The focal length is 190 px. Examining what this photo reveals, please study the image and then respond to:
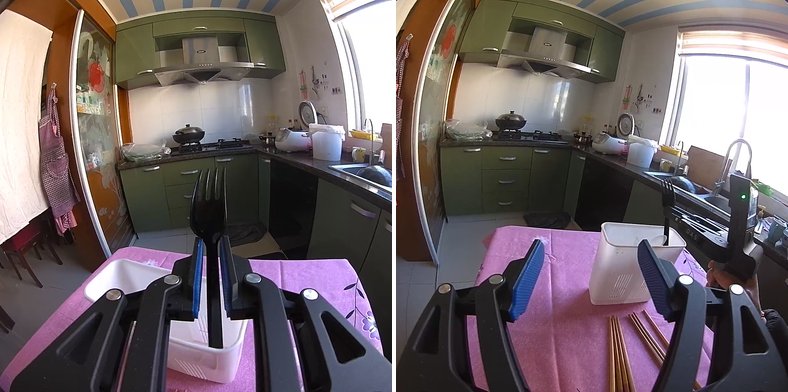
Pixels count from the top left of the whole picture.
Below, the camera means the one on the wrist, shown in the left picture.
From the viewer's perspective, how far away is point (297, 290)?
269 millimetres

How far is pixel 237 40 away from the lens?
1507 mm

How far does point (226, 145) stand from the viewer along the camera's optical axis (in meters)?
1.73

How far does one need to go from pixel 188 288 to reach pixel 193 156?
1.56 metres

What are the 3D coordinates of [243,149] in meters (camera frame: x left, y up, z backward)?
(-0.423, 0.427, -1.611)

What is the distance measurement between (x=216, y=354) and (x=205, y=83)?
208.1 centimetres

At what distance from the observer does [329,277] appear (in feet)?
0.88

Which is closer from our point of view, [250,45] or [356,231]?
[356,231]

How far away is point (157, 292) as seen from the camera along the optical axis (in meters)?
0.07

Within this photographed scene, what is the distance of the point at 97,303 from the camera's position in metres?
0.06

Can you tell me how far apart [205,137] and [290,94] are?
107.9cm

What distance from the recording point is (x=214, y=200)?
12.3 centimetres

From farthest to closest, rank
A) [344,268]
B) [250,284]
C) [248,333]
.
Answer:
[344,268] > [248,333] > [250,284]

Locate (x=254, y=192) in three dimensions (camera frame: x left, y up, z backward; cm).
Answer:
(-56.1, 3.7, -172.4)

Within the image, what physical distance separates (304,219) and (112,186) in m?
1.48

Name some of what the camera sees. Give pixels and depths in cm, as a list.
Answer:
- black plastic fork (209,204): 12.3 cm

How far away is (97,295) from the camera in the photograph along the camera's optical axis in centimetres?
13.6

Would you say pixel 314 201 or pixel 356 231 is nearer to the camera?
pixel 356 231
